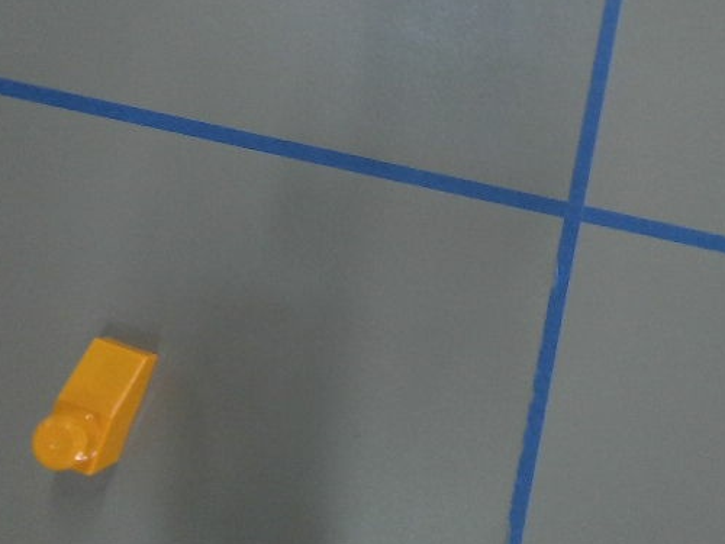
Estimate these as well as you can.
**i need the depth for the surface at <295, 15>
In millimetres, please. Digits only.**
403

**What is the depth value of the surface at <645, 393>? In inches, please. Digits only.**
15.1

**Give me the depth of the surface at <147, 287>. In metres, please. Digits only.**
0.391

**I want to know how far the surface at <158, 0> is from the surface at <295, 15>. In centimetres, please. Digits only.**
8.3

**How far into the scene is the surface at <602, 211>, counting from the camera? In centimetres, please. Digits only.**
39.2

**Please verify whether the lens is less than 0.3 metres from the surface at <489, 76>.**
No

